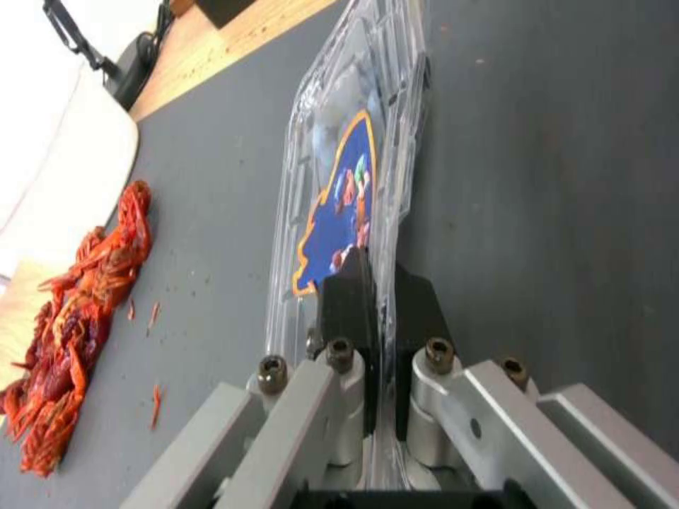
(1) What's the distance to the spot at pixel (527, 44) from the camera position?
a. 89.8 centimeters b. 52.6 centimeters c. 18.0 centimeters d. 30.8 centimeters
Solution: c.
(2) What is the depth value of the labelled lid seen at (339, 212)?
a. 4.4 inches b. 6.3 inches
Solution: b.
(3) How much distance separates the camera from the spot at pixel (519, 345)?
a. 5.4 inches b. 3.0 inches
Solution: a.
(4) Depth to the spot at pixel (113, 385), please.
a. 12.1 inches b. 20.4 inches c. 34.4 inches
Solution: a.
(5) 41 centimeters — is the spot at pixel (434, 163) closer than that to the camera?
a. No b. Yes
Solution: b.
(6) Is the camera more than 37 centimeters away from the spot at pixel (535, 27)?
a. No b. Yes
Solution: a.
